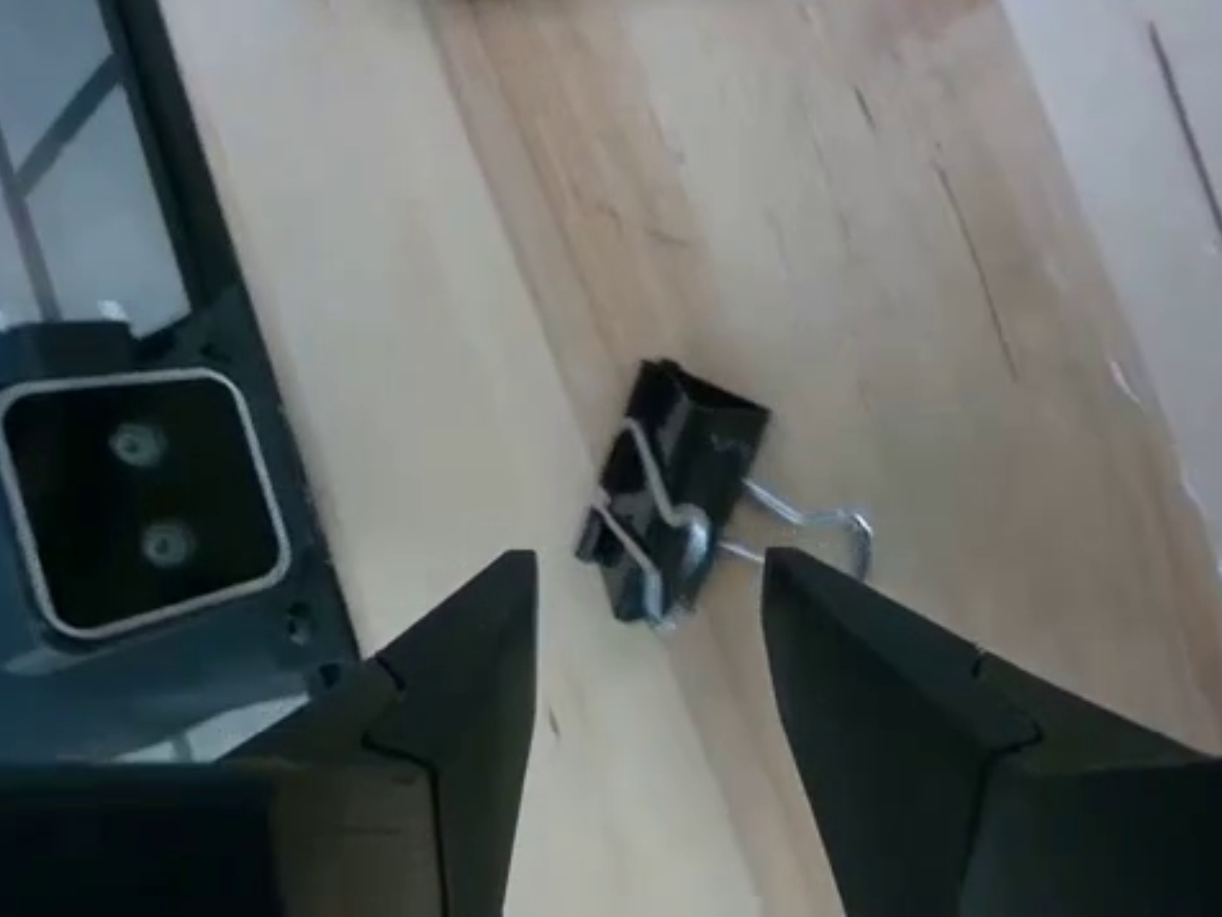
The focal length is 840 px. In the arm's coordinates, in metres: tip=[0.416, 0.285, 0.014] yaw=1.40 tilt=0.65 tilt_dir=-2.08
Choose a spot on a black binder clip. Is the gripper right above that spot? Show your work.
Black binder clip: pixel (671, 491)
Going straight down, the gripper lands at: (690, 580)
Error right in the picture ≈ -0.003 m
Error up in the picture ≈ 0.013 m
Picture right, in the arm's axes = (cos(yaw), sin(yaw)) = (cos(1.40), sin(1.40)) = (0.170, 0.985)
Picture up, in the arm's axes = (-sin(yaw), cos(yaw)) = (-0.985, 0.170)
Move = error right × picture right + error up × picture up = -0.003 × (0.170, 0.985) + 0.013 × (-0.985, 0.170) = (-0.013, -0.001) m
New position = tip + move = (0.416, 0.285) + (-0.013, -0.001) = (0.403, 0.284) m
Length of the move = √((-0.013)² + (-0.001)²) = 0.013 m
Lined up (within 0.02 m)? 0.013 < 0.02, so yes
